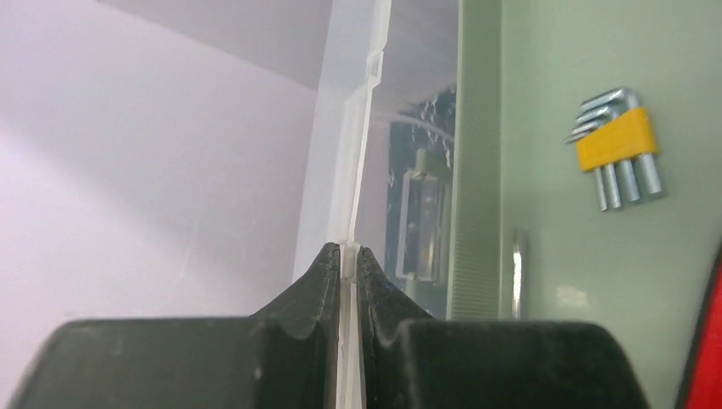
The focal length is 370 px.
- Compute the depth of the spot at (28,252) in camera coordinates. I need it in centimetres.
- Somewhere near 43.4 centimetres.
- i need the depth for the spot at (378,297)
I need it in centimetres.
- Estimated at 8.9 centimetres.
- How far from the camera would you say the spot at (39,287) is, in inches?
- Close to 17.1 inches.
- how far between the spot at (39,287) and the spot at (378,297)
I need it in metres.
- Just about 0.519 metres.
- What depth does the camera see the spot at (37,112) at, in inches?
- Depth: 18.2 inches.
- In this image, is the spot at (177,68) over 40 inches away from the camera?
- no
